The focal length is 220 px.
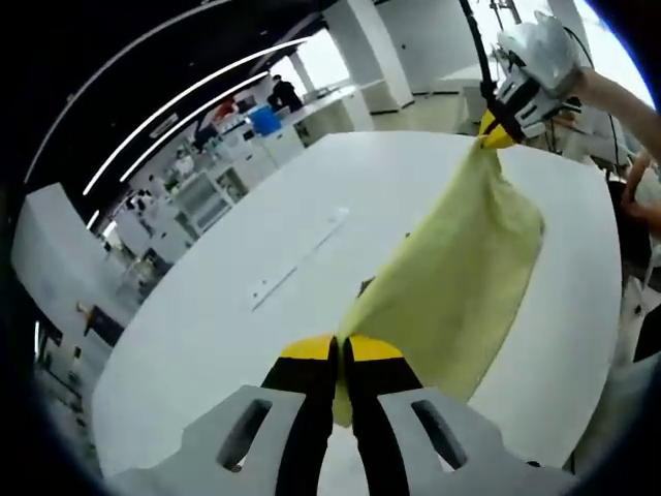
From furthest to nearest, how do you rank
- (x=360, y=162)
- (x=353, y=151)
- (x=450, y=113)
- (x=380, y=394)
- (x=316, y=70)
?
(x=316, y=70), (x=450, y=113), (x=353, y=151), (x=360, y=162), (x=380, y=394)

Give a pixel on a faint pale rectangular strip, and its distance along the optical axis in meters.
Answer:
[300,259], 0.443 meters

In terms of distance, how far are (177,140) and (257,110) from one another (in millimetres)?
4472

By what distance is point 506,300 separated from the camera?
0.208 metres

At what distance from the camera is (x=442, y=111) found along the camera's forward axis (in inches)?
112.60

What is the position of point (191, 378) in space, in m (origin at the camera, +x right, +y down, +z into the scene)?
(-0.317, 0.291, 0.317)

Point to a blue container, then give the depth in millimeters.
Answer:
(264, 122), 2173 millimeters

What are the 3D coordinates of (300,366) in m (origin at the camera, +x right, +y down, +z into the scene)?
(-0.017, 0.052, 0.081)

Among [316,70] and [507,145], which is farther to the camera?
[316,70]

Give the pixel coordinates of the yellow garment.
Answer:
[454, 278]

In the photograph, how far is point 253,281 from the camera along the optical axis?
0.454m

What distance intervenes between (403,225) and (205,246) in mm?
696

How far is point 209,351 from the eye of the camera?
35.6cm

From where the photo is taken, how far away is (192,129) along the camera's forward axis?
453.8 cm

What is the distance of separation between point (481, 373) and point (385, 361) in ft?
0.641

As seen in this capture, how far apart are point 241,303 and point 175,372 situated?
0.894 feet

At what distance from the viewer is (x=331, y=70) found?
4072 millimetres

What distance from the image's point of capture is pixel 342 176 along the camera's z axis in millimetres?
629

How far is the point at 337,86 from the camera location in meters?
4.343

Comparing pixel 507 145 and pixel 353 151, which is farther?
pixel 353 151
